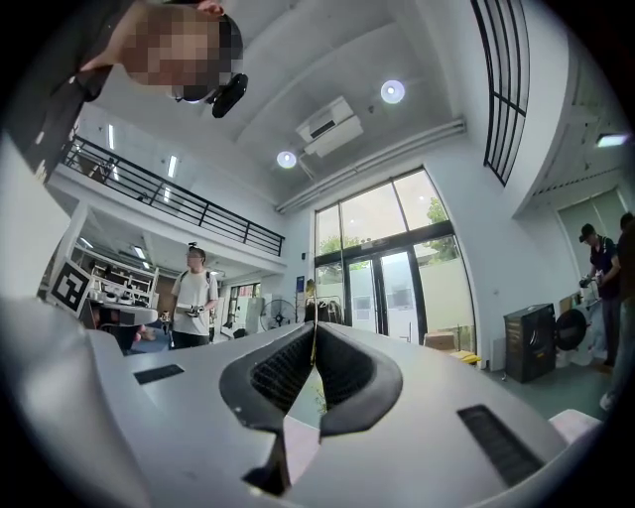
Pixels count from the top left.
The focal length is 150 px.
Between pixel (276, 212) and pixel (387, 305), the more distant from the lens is pixel (276, 212).
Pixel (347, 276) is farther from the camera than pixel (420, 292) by 1.1 m.
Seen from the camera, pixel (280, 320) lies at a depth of 2.9 m.
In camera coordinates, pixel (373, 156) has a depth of 3.3 m.
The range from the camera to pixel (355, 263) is 3.5 m.
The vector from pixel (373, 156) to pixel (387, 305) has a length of 3.5 m.
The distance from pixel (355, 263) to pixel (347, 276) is 0.4 m.
